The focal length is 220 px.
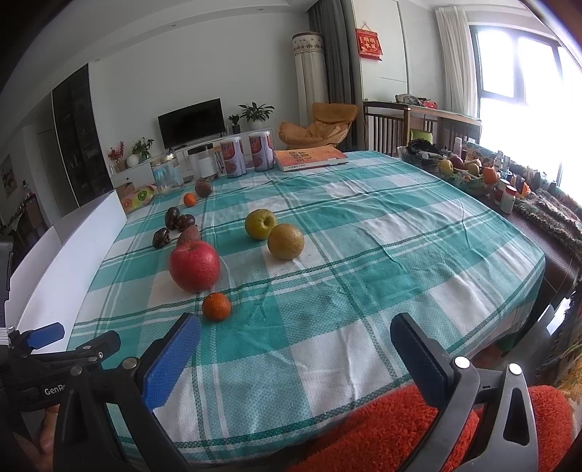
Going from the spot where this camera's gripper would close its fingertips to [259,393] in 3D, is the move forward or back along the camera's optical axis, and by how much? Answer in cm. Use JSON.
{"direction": "forward", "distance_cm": 3.4}

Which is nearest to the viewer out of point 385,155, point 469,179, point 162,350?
point 162,350

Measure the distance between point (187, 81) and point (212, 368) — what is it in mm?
3210

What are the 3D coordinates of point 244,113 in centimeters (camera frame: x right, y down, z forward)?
(-64.8, -175.9, 244.9)

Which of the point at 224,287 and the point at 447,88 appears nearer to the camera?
the point at 224,287

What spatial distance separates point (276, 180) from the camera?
55.6cm

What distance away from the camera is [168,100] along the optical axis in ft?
6.829

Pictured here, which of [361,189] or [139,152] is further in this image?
[139,152]

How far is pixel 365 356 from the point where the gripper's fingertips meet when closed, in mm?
104

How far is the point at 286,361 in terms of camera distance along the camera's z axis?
187mm

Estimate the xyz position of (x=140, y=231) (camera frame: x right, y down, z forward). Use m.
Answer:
(-0.363, -0.044, 0.436)

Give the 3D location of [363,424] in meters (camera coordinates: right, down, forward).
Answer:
(0.051, 0.129, 0.123)

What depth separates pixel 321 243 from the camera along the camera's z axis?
331 millimetres

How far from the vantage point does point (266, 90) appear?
238.7cm

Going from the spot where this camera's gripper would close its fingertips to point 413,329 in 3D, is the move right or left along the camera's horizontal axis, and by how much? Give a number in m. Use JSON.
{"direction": "right", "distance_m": 0.052}

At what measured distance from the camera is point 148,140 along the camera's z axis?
7.385 ft

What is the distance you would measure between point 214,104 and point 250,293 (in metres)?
2.952

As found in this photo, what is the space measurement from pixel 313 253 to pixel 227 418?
9.10 inches

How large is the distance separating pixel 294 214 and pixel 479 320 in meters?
0.341

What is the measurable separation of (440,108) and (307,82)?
6.428ft

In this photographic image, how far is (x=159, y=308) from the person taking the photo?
247 millimetres

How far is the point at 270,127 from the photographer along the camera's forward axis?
8.802 ft

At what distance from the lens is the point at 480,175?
0.571 meters

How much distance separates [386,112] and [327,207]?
2329 mm

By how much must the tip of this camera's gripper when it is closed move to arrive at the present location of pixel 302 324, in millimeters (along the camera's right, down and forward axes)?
(7, 40, 91)

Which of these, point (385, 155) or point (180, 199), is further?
point (385, 155)

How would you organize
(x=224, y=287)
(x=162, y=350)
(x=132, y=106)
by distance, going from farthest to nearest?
1. (x=132, y=106)
2. (x=224, y=287)
3. (x=162, y=350)
